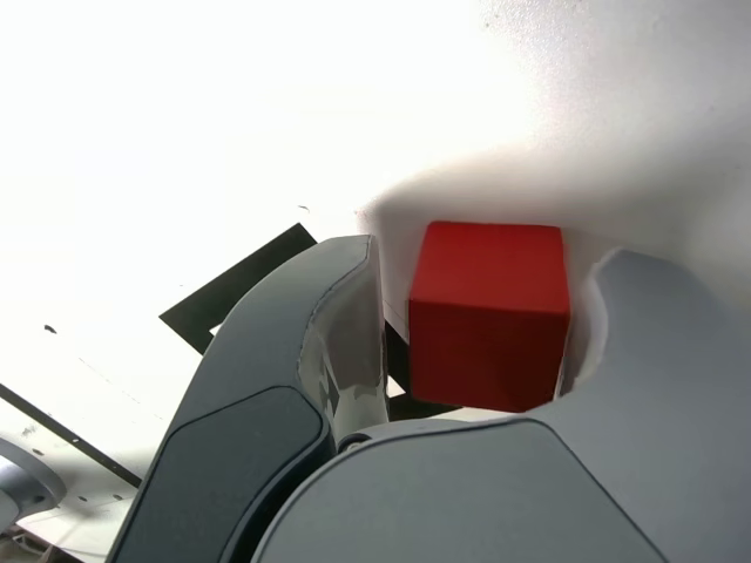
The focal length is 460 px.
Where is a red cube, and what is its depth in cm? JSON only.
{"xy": [488, 296], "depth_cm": 11.5}
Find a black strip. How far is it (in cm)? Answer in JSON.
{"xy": [119, 469], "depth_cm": 33.5}
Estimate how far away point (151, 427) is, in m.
0.282
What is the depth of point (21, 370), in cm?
27.8
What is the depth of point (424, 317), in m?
0.118
